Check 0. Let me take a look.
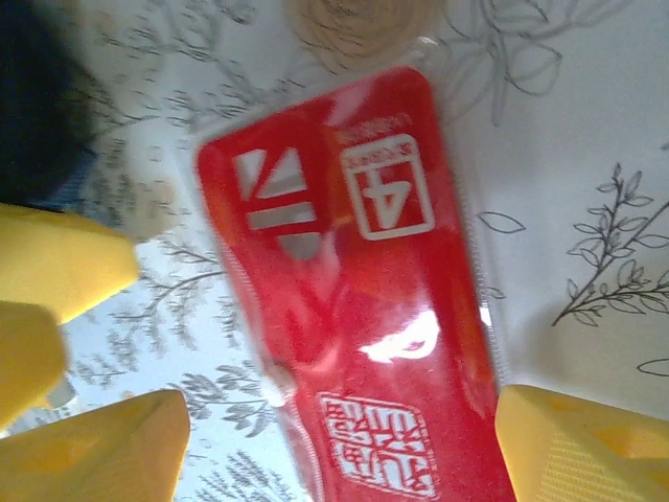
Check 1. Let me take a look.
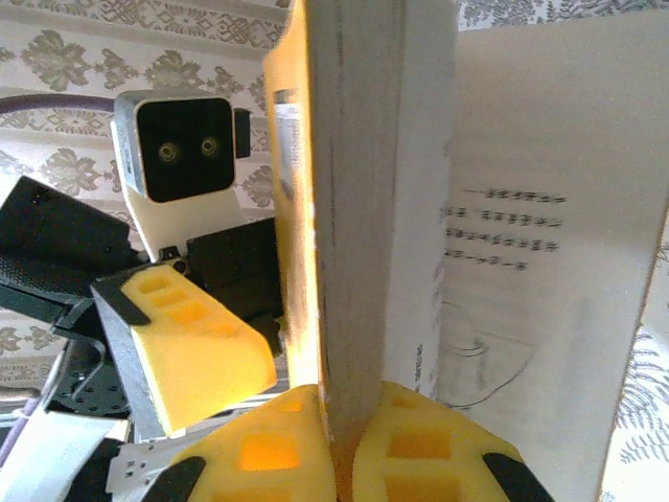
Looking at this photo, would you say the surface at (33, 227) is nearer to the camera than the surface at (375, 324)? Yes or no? no
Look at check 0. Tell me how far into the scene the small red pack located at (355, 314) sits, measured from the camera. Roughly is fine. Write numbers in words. eleven centimetres
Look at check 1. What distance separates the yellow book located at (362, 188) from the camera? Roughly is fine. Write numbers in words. six centimetres
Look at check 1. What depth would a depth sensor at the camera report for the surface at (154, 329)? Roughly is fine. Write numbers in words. eleven centimetres
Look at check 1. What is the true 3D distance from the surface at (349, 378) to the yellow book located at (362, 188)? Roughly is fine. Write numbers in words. three centimetres
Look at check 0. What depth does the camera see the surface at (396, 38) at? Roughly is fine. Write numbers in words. nine centimetres
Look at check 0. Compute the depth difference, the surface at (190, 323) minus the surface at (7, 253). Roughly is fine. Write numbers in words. four centimetres
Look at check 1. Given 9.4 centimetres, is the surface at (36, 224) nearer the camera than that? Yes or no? no
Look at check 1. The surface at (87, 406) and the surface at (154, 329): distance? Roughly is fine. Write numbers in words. twenty centimetres
